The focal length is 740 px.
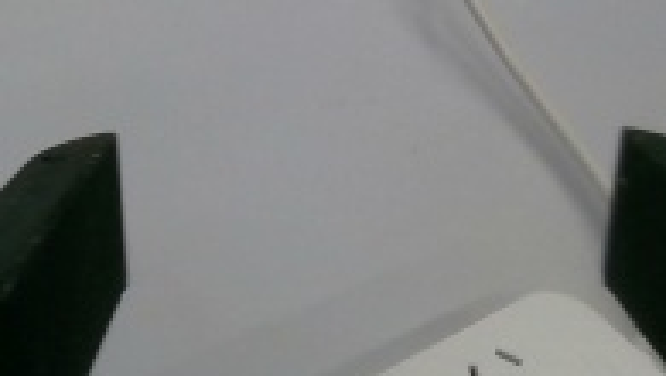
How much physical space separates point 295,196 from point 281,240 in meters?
0.03

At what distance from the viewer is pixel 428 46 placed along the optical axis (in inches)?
15.99

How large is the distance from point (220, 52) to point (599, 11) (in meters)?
0.25

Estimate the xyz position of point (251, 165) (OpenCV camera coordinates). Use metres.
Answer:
(-0.035, -0.010, 0.309)

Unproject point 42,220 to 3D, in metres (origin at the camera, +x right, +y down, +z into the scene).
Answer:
(-0.031, 0.003, 0.077)

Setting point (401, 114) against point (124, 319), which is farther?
point (401, 114)

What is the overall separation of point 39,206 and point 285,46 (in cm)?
31.2

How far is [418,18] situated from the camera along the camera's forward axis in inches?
16.76

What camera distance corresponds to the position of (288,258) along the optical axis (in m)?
0.28

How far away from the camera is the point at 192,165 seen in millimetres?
303

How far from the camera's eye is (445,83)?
1.246 feet

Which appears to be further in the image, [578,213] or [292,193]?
[578,213]

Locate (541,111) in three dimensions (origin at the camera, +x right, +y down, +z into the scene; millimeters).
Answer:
(99, -37, 358)

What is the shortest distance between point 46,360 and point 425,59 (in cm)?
33.8

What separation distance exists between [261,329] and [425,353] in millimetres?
60

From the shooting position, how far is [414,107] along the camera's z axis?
360 millimetres

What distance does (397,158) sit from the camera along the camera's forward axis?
0.33m

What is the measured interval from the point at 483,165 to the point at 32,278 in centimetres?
28.2

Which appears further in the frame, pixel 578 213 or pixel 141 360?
pixel 578 213

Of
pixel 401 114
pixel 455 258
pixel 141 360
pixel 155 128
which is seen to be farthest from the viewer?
pixel 401 114

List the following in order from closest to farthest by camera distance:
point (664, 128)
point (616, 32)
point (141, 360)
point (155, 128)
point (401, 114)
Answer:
1. point (141, 360)
2. point (155, 128)
3. point (401, 114)
4. point (664, 128)
5. point (616, 32)

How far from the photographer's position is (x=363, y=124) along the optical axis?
0.34 metres

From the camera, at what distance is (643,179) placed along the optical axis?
96 mm
